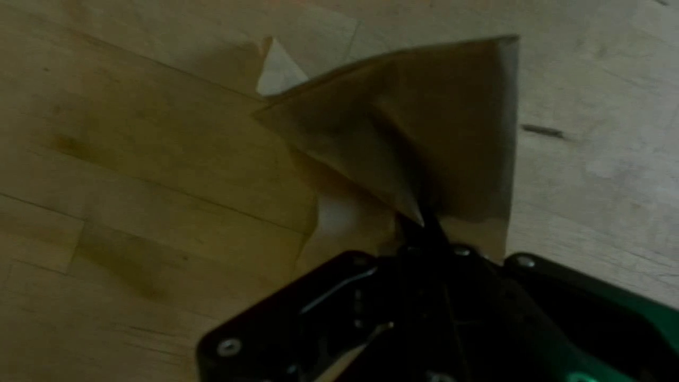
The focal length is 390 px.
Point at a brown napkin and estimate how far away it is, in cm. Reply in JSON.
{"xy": [399, 123], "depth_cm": 14.9}
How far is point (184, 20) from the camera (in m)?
0.159
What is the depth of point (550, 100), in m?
0.179
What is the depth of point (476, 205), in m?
0.164
